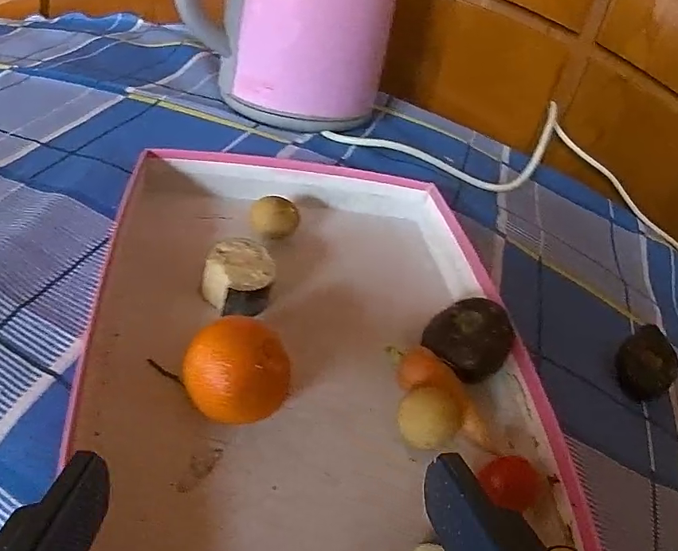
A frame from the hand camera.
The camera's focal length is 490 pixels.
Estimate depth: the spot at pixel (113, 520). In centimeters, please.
13.8
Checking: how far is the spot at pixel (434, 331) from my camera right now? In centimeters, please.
22.6
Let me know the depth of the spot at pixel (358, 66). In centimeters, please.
38.7
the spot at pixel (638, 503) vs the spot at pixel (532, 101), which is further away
spot at pixel (532, 101)
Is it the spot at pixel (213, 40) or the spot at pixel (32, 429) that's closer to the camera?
spot at pixel (32, 429)
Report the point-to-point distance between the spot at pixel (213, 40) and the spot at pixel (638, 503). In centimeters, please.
44.1
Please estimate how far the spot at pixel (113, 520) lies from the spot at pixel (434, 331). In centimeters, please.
15.9
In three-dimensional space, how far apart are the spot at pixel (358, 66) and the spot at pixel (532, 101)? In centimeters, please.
23.6
